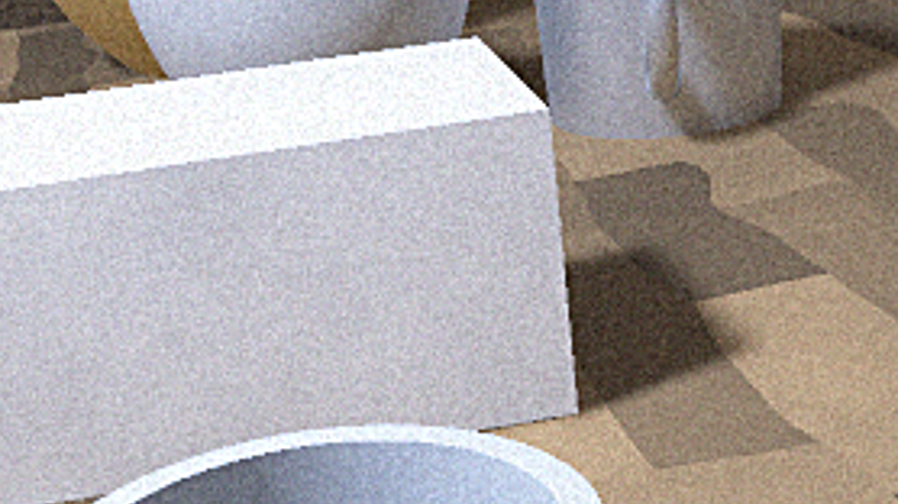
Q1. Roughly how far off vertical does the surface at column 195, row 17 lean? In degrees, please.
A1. 11

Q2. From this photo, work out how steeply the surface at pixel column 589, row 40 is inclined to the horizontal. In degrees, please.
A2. 88

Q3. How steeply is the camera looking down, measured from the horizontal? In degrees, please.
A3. 18

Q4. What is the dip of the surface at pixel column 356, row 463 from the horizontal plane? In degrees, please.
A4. 90

